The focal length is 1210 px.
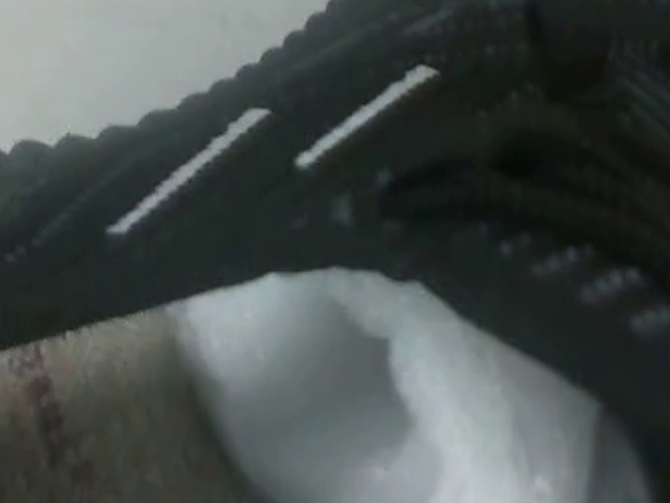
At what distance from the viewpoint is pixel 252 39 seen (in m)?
0.240

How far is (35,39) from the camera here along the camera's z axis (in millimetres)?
222

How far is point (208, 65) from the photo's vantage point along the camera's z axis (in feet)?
0.779

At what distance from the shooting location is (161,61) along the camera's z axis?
0.765 ft

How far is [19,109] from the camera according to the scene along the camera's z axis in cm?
22.3

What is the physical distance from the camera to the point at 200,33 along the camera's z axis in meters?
0.236

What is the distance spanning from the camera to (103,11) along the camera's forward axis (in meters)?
0.226
